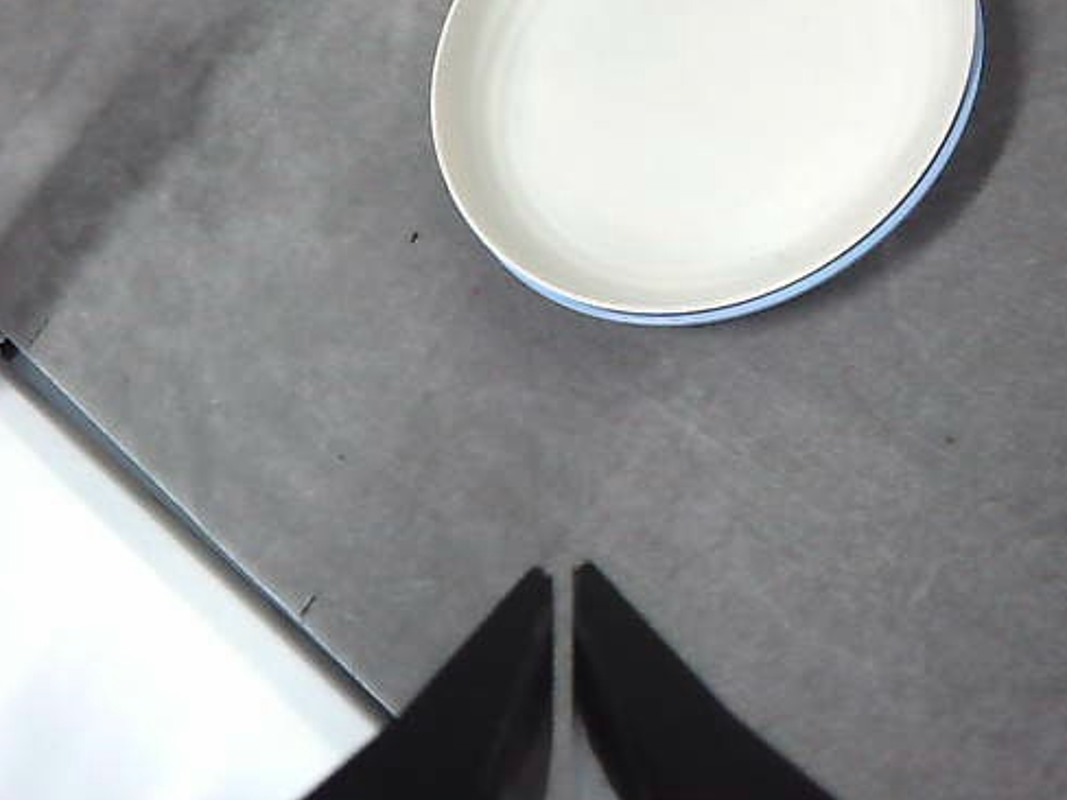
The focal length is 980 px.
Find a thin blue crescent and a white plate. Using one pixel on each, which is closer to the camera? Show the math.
Thin blue crescent: pixel (954, 140), depth ~ 32.1 cm
White plate: pixel (705, 71), depth ~ 39.1 cm
Depths: 32.1 < 39.1
Closer: thin blue crescent
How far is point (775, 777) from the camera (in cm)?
7.6
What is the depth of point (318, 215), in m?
0.450
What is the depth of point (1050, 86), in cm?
34.4
